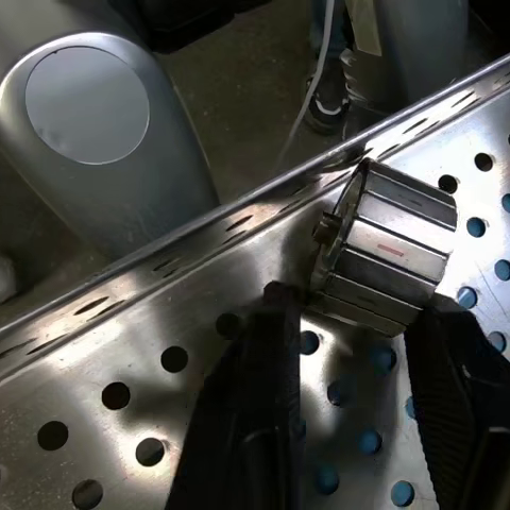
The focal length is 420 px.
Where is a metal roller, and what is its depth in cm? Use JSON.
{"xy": [387, 234], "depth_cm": 8.4}
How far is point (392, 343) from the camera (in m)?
0.110
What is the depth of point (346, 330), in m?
0.109
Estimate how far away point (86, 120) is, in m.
0.183
